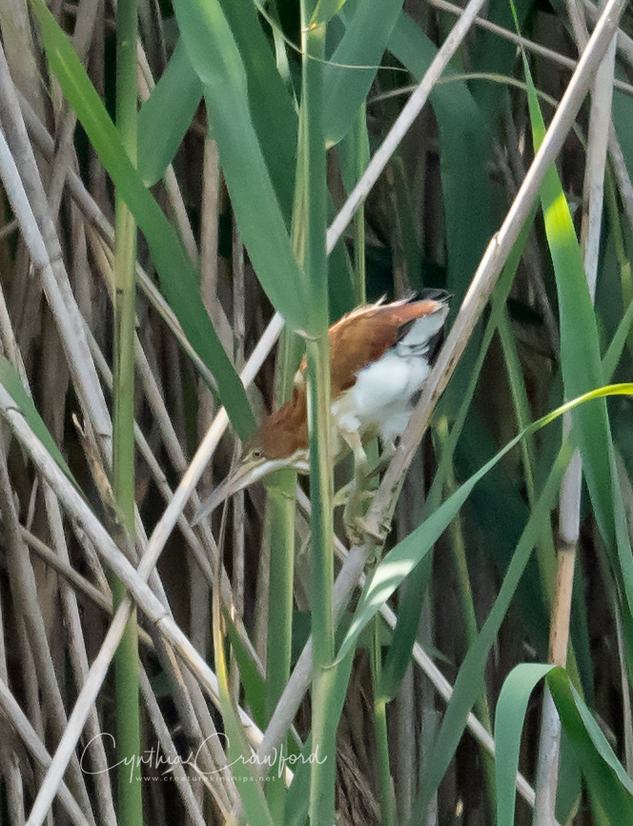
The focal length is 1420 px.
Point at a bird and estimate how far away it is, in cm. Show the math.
Pixel: (357, 392)
Edges: (193, 524), (449, 297)
Apparent size = √((449 - 193)² + (524 - 297)²) = 342 px
True size ≈ 25.5 cm
Distance = focal length · true size / apparent size = 1420 · 25.5 / 342 = 105.9 cm
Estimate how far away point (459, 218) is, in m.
1.052
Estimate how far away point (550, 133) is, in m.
0.879
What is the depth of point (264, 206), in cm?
80.1
